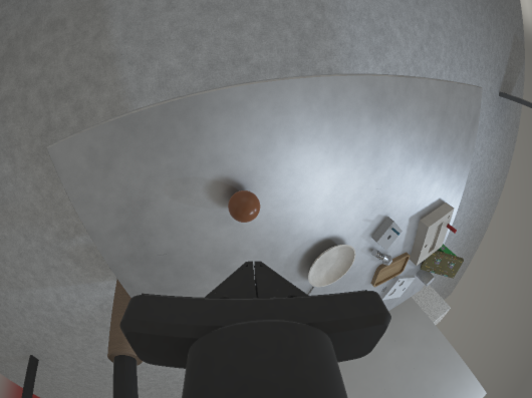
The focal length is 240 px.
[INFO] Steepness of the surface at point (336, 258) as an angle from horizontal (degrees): 2
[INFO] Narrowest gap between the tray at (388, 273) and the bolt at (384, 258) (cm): 1.3
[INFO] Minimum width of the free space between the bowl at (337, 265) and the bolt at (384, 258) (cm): 6.6
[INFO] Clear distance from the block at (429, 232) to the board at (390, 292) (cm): 6.7
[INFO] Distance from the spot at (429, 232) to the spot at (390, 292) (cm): 26.5
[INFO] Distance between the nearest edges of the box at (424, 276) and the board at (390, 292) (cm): 1.7
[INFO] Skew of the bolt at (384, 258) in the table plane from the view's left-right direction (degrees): 37
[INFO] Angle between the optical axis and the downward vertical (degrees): 35
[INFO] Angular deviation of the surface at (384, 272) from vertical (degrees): 87
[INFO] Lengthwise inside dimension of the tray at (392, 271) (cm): 11.8
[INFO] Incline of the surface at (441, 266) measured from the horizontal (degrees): 48
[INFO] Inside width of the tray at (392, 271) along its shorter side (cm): 6.9
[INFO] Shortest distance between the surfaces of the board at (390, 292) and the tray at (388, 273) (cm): 2.5
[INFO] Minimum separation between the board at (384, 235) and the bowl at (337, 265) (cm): 5.9
